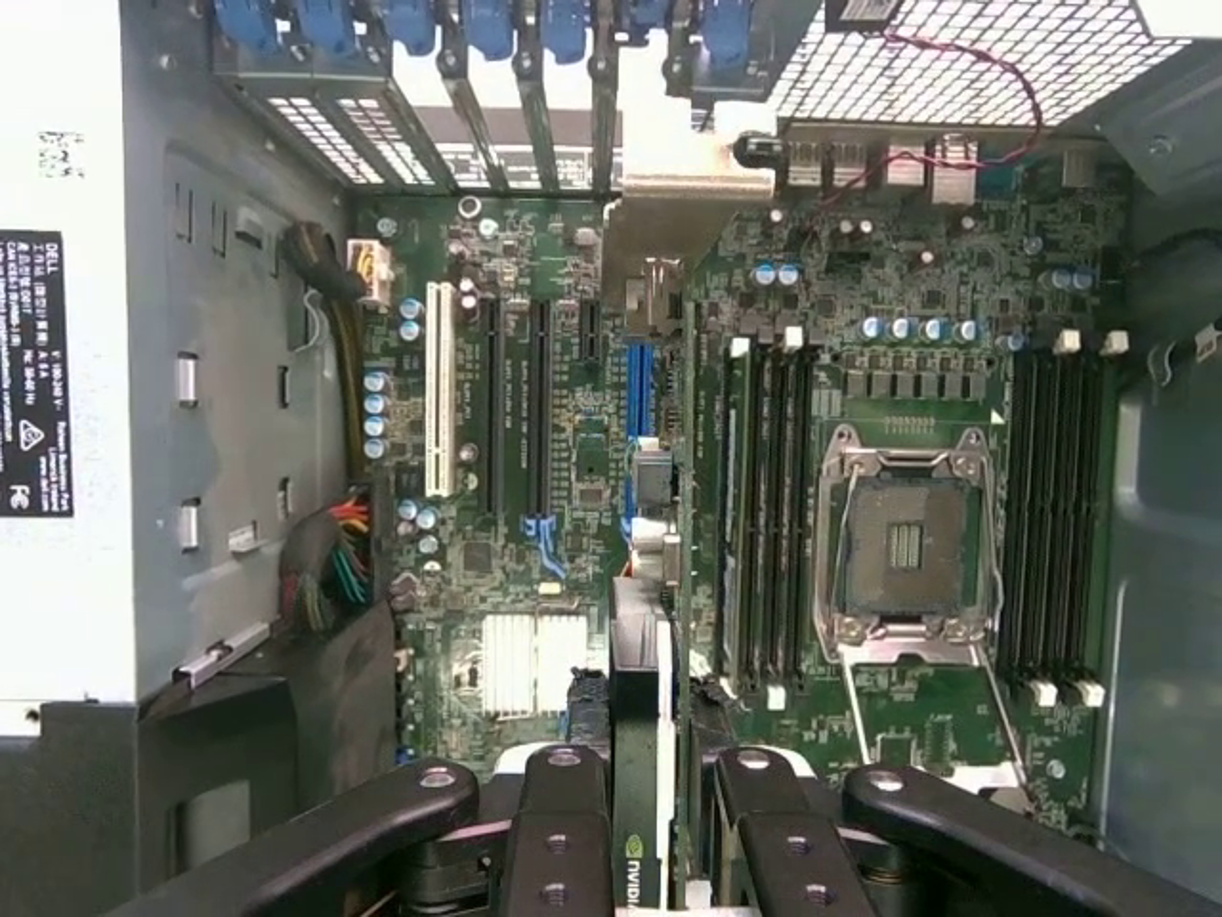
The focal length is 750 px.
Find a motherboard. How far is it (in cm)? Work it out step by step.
Position in the image: (881, 402)
Opposite edges: (375, 483), (1104, 493)
Size in pixels = √((1104 - 375)² + (493 - 483)²) = 729 px
Actual size ≈ 30.8 cm
Depth = focal length · actual size / size in pixels = 750 · 30.8 / 729 = 31.7 cm
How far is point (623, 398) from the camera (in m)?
0.317
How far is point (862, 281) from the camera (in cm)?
31.5
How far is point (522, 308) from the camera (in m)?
0.312
